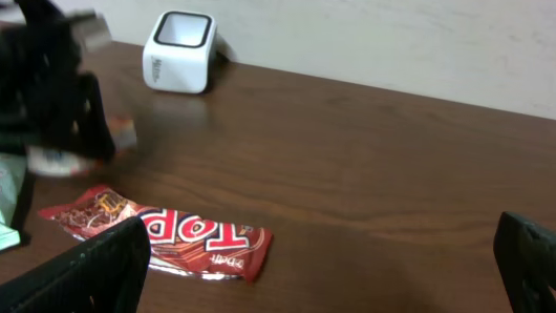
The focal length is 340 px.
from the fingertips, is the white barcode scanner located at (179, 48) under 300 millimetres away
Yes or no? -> no
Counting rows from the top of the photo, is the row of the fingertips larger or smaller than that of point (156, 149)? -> larger
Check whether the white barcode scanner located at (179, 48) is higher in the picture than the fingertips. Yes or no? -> yes
